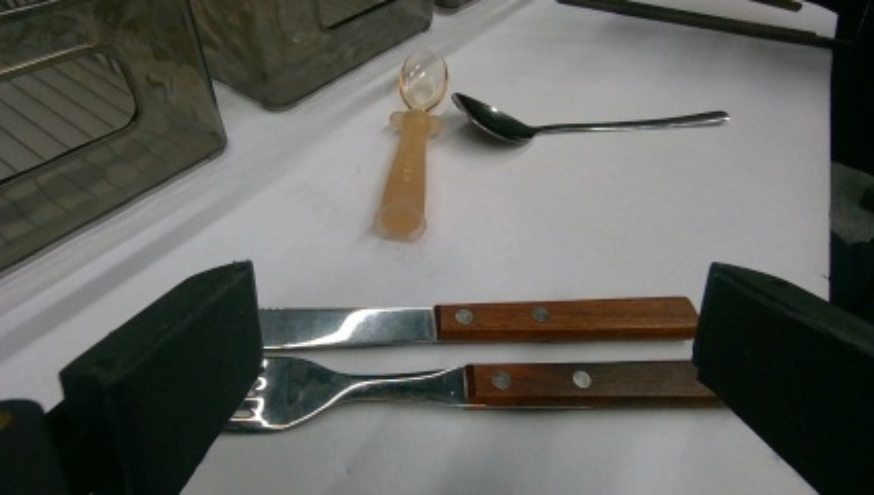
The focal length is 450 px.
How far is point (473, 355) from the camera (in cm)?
15.6
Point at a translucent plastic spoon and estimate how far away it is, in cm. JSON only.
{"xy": [423, 81], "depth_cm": 26.3}
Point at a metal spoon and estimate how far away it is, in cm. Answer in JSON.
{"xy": [493, 120], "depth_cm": 23.4}
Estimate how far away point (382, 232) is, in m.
0.190
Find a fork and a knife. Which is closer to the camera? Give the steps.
Fork: at (299, 386), depth ≈ 14.0 cm
Knife: at (644, 316), depth ≈ 16.3 cm
Comparison: 14.0 < 16.3
Answer: fork
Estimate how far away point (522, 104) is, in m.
0.266
